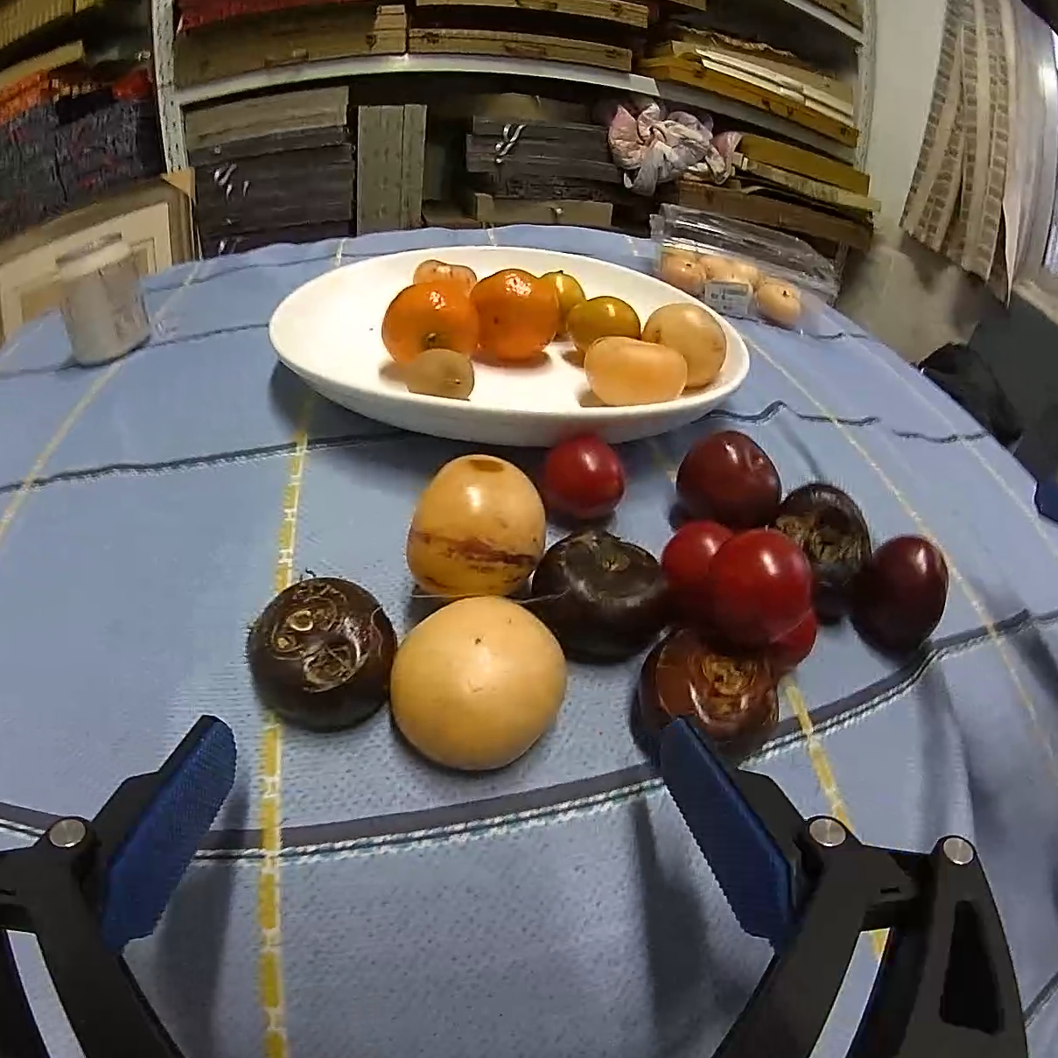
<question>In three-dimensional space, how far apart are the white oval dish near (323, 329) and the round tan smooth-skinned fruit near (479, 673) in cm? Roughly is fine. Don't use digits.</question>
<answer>twenty-four centimetres</answer>
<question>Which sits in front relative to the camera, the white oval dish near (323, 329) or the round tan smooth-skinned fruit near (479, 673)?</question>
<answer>the round tan smooth-skinned fruit</answer>
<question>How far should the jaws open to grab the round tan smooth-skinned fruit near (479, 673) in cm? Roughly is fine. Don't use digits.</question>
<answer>four centimetres</answer>
